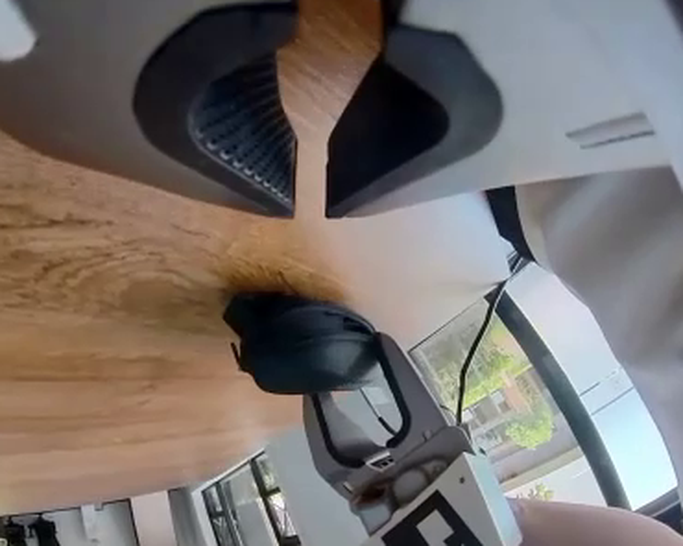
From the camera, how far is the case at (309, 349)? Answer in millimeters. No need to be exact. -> Approximately 175 mm.
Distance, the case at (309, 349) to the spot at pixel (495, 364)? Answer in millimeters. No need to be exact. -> Approximately 2835 mm.
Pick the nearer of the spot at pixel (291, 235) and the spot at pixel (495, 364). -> The spot at pixel (291, 235).
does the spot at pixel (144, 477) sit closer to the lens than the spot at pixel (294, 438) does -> Yep.
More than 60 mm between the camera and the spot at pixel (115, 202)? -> Yep.
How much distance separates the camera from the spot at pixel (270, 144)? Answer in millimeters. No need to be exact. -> Approximately 92 mm.
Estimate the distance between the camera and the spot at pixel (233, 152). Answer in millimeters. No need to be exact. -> Approximately 74 mm.
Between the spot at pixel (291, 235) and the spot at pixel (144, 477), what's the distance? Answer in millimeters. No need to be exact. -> Approximately 581 mm.
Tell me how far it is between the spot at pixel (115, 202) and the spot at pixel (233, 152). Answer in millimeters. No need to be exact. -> Approximately 77 mm.
